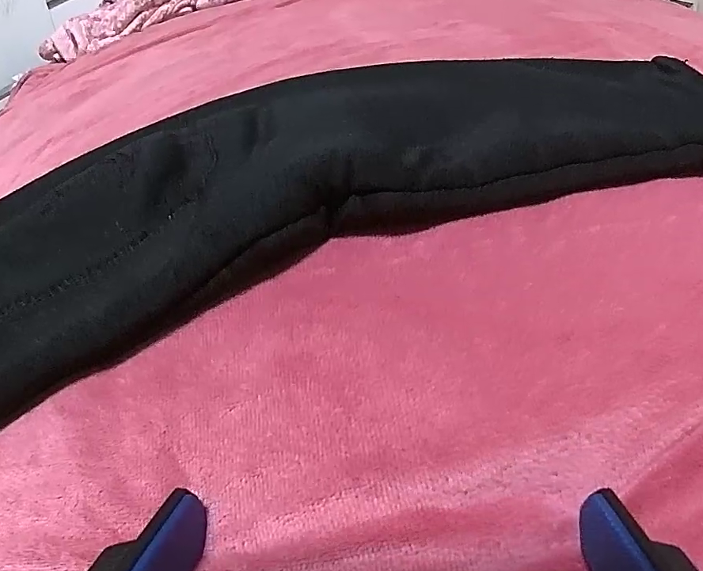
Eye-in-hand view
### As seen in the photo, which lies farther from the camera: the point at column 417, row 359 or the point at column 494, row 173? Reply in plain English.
The point at column 494, row 173 is farther.

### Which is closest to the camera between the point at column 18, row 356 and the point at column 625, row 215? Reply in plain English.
The point at column 18, row 356 sits closer.

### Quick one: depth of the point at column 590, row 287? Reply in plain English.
It's about 130 mm away.

